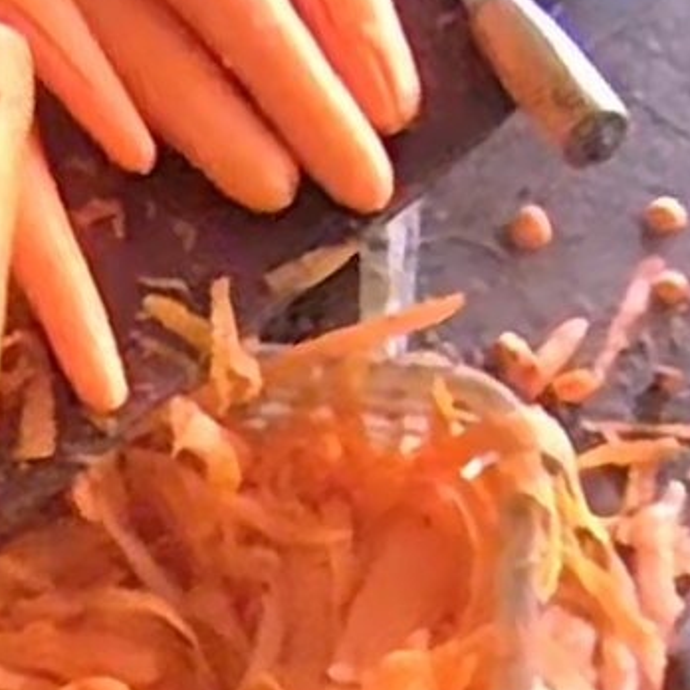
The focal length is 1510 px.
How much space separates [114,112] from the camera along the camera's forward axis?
586mm

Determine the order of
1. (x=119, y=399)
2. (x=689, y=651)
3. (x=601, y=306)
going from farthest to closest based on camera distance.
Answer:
(x=601, y=306) > (x=689, y=651) > (x=119, y=399)

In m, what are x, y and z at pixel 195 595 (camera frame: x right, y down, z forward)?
(-0.061, 0.102, 0.610)

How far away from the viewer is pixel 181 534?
618 millimetres

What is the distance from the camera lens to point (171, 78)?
0.590 meters

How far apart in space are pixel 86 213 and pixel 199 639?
178mm

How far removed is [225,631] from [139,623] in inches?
1.35

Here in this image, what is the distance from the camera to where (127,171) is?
589 mm

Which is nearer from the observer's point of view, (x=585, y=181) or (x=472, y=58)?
(x=472, y=58)

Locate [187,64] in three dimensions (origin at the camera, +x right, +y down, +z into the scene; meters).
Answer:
(-0.062, -0.111, 0.591)

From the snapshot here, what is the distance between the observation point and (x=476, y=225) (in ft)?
3.330

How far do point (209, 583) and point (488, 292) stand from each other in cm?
44.2

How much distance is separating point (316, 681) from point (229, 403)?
0.110 metres

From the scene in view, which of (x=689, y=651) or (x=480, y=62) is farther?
(x=689, y=651)

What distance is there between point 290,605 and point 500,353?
39.0 centimetres

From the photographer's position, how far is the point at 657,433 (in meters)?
0.935

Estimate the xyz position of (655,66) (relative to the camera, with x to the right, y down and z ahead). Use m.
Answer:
(0.219, -0.197, 1.073)

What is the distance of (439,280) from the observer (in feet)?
3.312

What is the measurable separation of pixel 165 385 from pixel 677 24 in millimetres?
662

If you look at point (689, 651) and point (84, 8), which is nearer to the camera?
point (84, 8)

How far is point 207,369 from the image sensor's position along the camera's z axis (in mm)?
563

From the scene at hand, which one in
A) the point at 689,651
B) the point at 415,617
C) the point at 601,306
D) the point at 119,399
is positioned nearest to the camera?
the point at 119,399

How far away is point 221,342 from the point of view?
564mm
